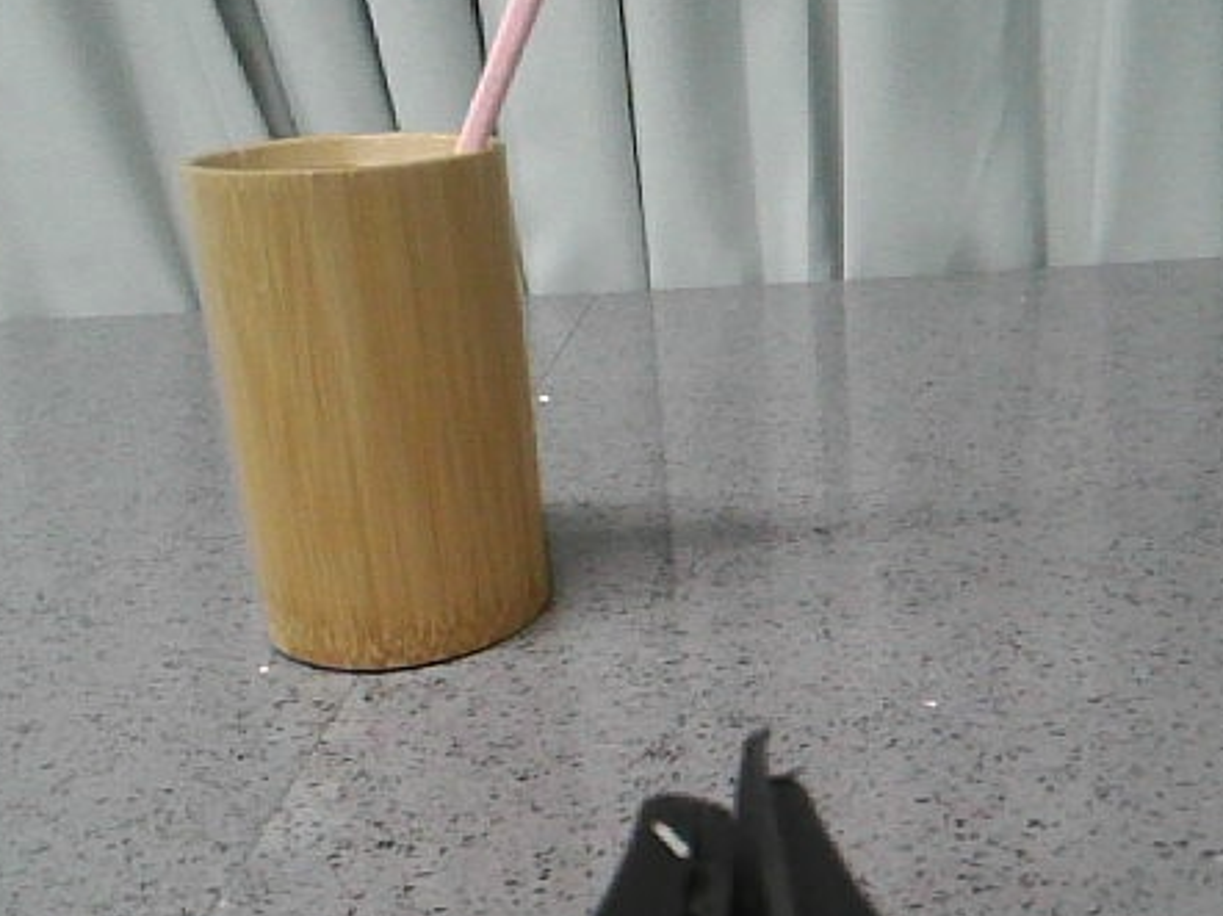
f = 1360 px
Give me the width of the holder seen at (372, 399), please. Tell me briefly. About 77 mm.
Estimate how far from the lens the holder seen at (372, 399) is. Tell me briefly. Its depth is about 336 mm.
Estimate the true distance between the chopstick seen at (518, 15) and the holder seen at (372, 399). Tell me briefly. They're about 101 mm apart.
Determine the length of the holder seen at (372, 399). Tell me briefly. My estimate is 151 mm.
